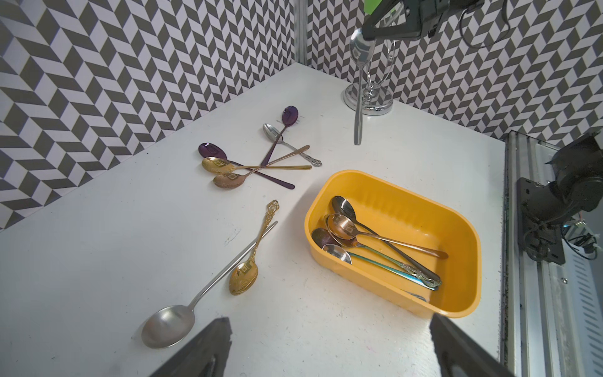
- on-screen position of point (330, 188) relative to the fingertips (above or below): Above.
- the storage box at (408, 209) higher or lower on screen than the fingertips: Higher.
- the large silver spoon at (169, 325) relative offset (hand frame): Left: 7 inches / down: 7 inches / forward: 4 inches.
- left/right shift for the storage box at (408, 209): Right: 6 inches.
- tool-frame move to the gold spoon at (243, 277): Left: 4 inches / down: 5 inches / forward: 6 inches.
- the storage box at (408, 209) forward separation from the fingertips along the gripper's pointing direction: 10 inches.
